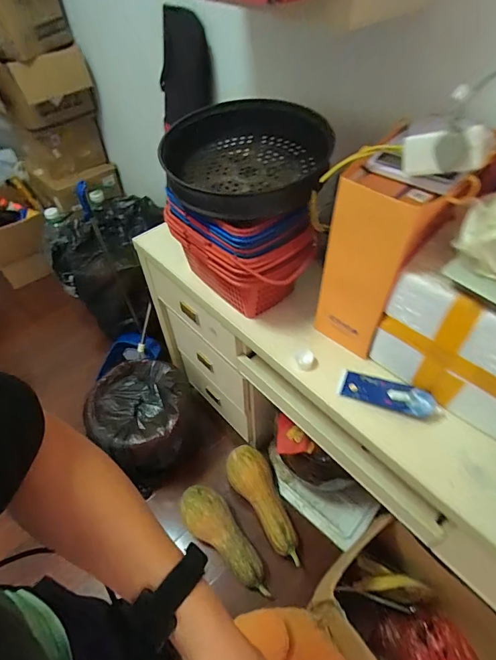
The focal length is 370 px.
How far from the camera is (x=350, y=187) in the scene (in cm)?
53.7

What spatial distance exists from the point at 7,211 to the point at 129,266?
0.84 meters

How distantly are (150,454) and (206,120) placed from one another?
0.94 meters

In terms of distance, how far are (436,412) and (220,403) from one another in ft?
2.56

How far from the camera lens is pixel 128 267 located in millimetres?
1365

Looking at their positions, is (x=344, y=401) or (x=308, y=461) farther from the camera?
(x=308, y=461)

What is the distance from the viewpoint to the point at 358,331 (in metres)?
0.73

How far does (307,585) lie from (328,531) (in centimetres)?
16.3

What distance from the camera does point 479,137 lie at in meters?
0.46

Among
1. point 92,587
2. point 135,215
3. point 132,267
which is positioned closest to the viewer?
point 92,587

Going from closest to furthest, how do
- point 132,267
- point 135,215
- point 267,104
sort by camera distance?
point 267,104 < point 132,267 < point 135,215

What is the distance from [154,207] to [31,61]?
58.4 centimetres

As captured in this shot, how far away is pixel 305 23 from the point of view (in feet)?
2.12

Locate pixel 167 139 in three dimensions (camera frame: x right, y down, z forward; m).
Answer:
(-0.170, -0.401, 0.789)

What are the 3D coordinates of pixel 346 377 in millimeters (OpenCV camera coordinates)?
(187, 91, 714)

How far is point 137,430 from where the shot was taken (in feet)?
3.67

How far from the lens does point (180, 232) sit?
76.9cm

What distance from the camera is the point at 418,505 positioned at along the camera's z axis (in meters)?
0.69

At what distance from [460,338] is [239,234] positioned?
0.39m

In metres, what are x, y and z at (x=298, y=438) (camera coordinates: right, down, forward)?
(0.140, 0.301, 1.034)

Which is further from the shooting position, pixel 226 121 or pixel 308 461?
pixel 308 461

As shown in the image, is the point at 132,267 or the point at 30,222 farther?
the point at 30,222

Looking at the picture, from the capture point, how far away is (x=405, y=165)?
539 mm
